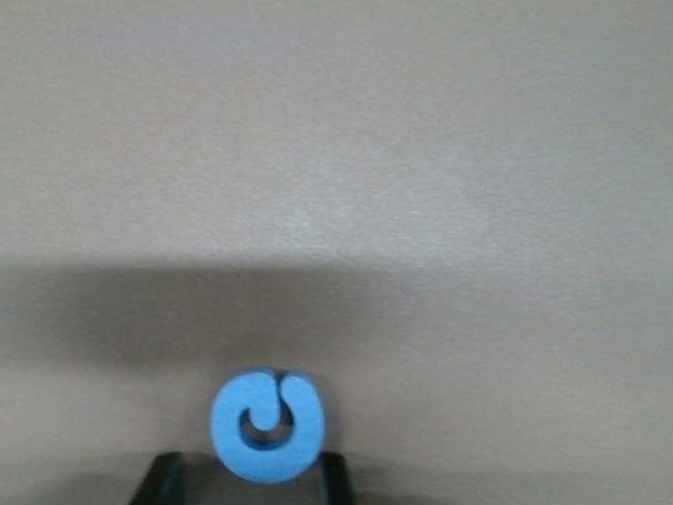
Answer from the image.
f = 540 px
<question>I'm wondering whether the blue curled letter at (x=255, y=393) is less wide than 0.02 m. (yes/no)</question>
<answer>No.</answer>
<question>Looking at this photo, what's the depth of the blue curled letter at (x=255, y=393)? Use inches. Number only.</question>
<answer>5.7</answer>
